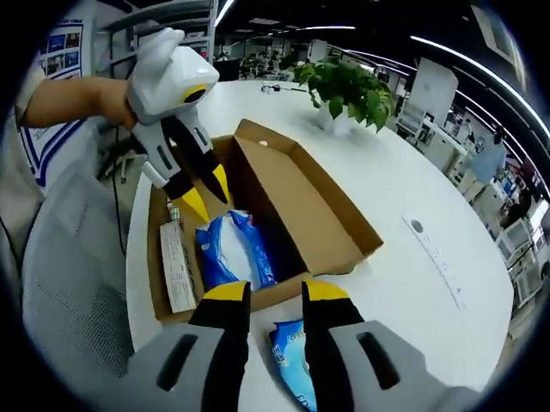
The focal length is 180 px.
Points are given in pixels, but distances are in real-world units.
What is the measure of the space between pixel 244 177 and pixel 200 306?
0.241 metres

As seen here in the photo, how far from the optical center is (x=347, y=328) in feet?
0.170

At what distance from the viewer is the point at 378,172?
48.1 centimetres

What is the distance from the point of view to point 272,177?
0.279 meters

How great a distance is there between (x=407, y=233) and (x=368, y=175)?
0.200m

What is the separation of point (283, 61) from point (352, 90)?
18.932 ft

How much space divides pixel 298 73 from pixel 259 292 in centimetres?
66.5

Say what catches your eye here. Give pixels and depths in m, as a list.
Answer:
- carton (176, 266): 0.169 m
- pack (232, 249): 0.212 m

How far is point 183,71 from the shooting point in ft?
0.331

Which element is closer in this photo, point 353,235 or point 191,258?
point 191,258

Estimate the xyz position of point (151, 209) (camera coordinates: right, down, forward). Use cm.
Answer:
(-16.2, 0.8, 19.7)

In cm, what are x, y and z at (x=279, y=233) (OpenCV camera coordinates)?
(0.4, 3.5, 20.9)

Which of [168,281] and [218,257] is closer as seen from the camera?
[168,281]

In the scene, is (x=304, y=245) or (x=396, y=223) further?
(x=396, y=223)

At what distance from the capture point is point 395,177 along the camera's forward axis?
0.480m

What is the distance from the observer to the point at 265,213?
235 millimetres

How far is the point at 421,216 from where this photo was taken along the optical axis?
369mm

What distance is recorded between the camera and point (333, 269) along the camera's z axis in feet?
0.586
